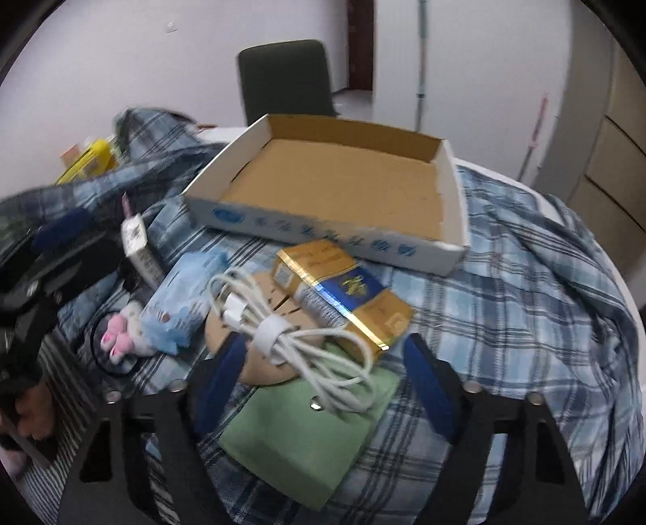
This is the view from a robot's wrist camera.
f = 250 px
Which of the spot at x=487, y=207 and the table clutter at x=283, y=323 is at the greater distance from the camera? It would be the spot at x=487, y=207.
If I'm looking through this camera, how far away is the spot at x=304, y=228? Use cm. Close to 18.8 cm.
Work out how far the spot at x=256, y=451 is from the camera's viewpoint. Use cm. 11.0 cm or so.
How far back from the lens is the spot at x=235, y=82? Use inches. It's 61.7 in away.
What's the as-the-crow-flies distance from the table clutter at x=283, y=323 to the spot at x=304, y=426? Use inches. roughly 2.4 in
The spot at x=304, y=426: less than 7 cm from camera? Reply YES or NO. NO
